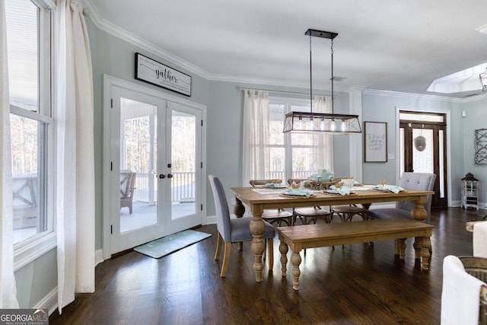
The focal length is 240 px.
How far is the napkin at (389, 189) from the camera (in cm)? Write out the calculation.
Opposite edges: (375, 185), (403, 191)
Real span ≈ 31.9 cm
Span in the image = sqrt((403 - 375)^2 + (191 - 185)^2) = 29 px
Distance from the camera = focal length * real span / span in the image = 240 * 31.9 / 29 = 264.0 cm
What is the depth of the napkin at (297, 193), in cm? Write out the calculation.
Opposite edges: (281, 193), (313, 194)
Real span ≈ 30.8 cm
Span in the image = sqrt((313 - 281)^2 + (194 - 193)^2) = 32 px
Distance from the camera = focal length * real span / span in the image = 240 * 30.8 / 32 = 231.0 cm
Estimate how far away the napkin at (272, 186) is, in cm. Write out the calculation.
Opposite edges: (264, 186), (282, 186)
Real span ≈ 23.3 cm
Span in the image = 282 - 264 = 18 px
Distance from the camera = focal length * real span / span in the image = 240 * 23.3 / 18 = 310.7 cm
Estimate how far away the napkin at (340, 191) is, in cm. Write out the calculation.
Opposite edges: (329, 187), (352, 192)
Real span ≈ 24.3 cm
Span in the image = sqrt((352 - 329)^2 + (192 - 187)^2) = 24 px
Distance from the camera = focal length * real span / span in the image = 240 * 24.3 / 24 = 243.0 cm
